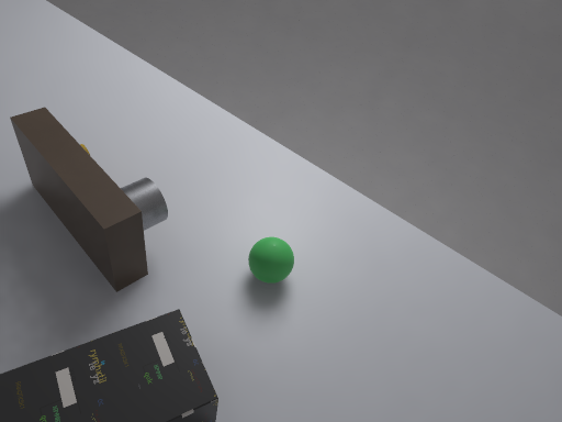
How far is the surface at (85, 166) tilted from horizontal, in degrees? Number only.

0

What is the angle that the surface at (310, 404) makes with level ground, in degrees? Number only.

0

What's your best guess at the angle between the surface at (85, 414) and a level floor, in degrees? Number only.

0

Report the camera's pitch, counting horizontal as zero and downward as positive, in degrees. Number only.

45

